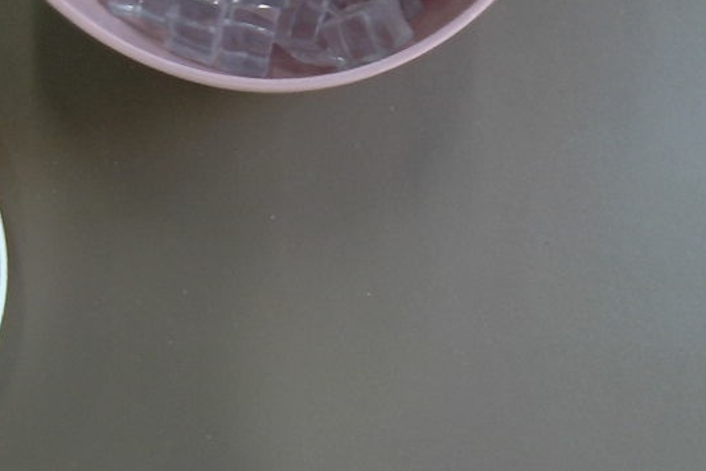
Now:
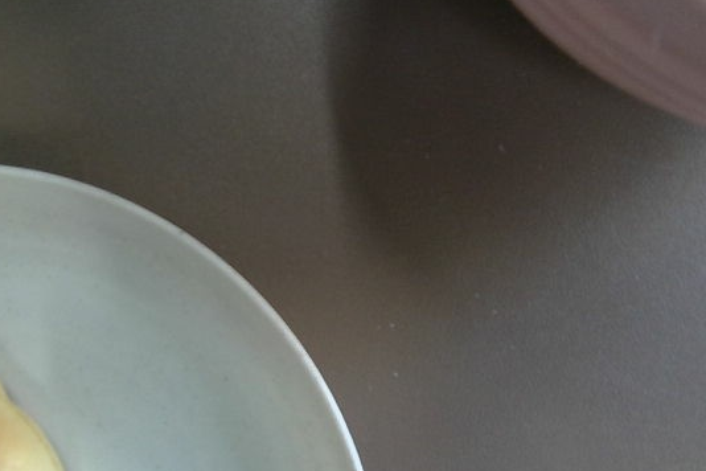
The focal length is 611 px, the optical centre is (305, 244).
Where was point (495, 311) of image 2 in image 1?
[116, 161]
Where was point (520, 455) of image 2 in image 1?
[119, 244]
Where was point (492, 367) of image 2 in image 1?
[110, 192]
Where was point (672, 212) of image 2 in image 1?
[225, 118]
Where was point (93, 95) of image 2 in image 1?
out of view
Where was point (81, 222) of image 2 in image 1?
out of view
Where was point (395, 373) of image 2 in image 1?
[53, 189]
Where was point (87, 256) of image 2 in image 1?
out of view
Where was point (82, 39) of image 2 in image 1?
out of view
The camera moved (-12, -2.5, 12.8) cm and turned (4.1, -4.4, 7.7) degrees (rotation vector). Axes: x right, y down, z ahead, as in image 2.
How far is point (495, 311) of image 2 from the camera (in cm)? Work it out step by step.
Same point in image 1: (116, 161)
Lens distortion: small
With the camera's turn undone = (116, 161) rotated by (-4.1, 4.4, -7.7) degrees = (161, 229)
Disparity in x = 161 - 495 = -334 px
Pixels from centre = 161 - 305 = -144 px
Depth = (focal length · move right - pixels from centre · move ahead) / disparity = (611 · (-12) - (-144) · 12.8) / (-334) = (-7332 - (-1843.2)) / (-334) = -5488.8 / (-334) = 16.4 cm
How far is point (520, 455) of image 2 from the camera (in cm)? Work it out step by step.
Same point in image 1: (119, 244)
Lens distortion: small
With the camera's turn undone = (119, 244) rotated by (-4.1, 4.4, -7.7) degrees = (173, 309)
Disparity in x = 173 - 520 = -347 px
Pixels from centre = 173 - 305 = -132 px
Depth = (focal length · move right - pixels from centre · move ahead) / disparity = (611 · (-12) - (-132) · 12.8) / (-347) = (-7332 - (-1689.6)) / (-347) = -5642.4 / (-347) = 16.3 cm
